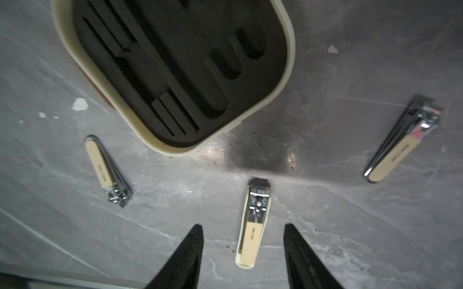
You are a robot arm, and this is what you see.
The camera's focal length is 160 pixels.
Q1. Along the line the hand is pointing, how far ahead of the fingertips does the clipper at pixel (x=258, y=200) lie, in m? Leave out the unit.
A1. 0.029

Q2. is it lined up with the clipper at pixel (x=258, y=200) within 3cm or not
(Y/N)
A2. Y

